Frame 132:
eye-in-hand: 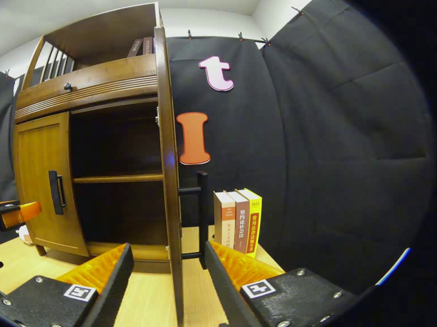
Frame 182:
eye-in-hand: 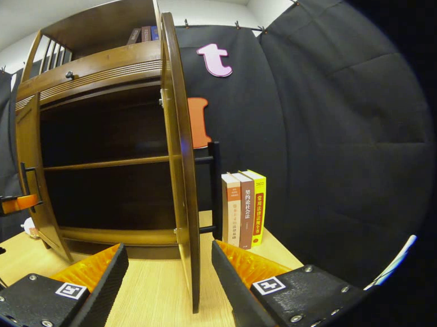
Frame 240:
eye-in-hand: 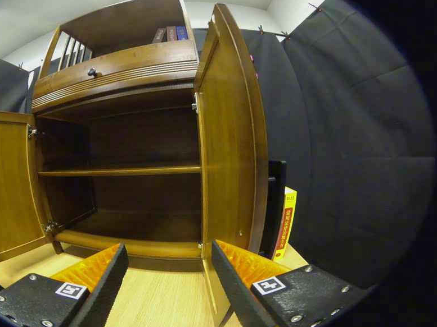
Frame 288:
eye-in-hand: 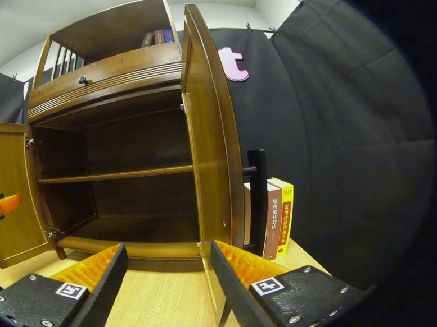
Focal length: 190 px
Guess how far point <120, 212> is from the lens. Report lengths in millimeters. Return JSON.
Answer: {"estimate_mm": 746}
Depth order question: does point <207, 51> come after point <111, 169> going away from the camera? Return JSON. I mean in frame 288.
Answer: {"estimate": false}
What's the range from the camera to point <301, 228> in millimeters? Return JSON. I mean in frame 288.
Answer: {"estimate_mm": 953}
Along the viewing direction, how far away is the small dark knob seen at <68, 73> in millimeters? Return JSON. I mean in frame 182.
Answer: {"estimate_mm": 313}
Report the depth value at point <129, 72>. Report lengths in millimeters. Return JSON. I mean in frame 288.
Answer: {"estimate_mm": 368}
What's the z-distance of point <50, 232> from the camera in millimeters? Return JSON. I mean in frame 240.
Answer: {"estimate_mm": 380}
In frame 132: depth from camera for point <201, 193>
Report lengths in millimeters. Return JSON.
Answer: {"estimate_mm": 185}
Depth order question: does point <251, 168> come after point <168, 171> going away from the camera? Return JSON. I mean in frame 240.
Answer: {"estimate": false}
